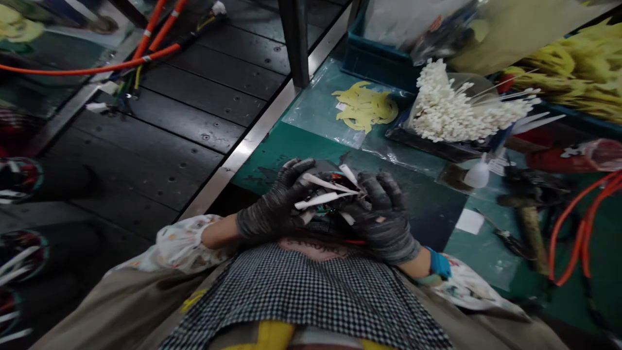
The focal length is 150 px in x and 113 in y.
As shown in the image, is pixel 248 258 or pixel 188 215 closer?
pixel 248 258

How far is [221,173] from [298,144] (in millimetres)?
203

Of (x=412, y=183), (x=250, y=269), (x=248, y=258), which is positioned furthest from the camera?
(x=412, y=183)

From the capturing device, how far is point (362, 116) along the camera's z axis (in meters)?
0.360

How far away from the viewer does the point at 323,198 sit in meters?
0.212

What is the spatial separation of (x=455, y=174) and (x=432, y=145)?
0.365 ft

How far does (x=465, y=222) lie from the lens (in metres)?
0.340

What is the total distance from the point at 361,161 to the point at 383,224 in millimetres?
206

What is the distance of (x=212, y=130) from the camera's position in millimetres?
368

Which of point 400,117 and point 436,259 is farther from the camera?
point 400,117

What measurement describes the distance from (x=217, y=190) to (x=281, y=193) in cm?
21.9

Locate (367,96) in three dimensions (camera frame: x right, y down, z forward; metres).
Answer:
(0.142, -0.254, 0.365)

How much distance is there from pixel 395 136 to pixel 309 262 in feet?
1.194

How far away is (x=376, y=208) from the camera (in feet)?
0.641

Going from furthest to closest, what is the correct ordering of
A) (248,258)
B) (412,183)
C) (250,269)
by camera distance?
1. (412,183)
2. (248,258)
3. (250,269)

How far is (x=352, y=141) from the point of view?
0.354 meters

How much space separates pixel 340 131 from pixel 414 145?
17.3 centimetres

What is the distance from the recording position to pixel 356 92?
36.7 centimetres

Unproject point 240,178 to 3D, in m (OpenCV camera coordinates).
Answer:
(-0.161, 0.007, 0.357)

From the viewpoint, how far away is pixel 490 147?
0.996ft

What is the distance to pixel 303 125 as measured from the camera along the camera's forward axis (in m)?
0.361

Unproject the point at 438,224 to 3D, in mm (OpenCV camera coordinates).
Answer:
(291, 145, 340)

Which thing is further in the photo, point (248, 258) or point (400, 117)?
point (400, 117)
